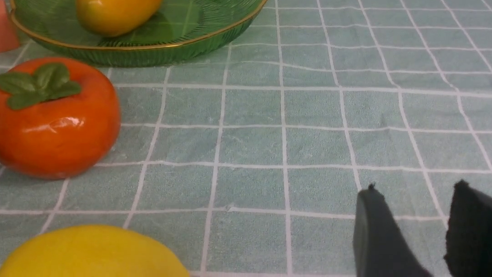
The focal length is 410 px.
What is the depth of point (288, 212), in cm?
25.9
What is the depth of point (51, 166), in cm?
24.8
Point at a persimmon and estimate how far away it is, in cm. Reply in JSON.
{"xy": [50, 109], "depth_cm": 24.1}
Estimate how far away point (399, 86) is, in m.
0.359
